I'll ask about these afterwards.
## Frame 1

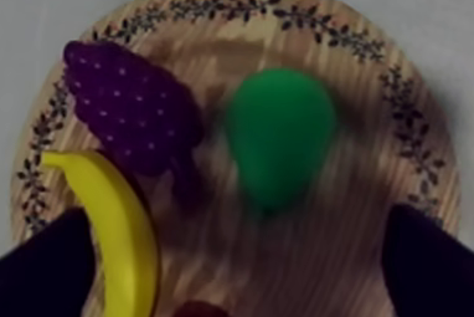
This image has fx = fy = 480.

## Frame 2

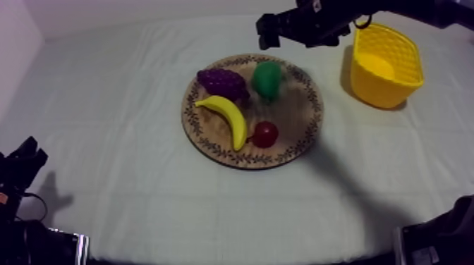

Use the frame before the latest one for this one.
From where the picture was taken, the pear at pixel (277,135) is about 10.1 inches away.
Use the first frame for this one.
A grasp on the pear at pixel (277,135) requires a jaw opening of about 2.3 inches.
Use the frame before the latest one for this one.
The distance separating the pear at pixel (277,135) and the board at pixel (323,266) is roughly 3.7 inches.
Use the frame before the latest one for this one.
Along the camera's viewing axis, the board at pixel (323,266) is 11.3 inches out.
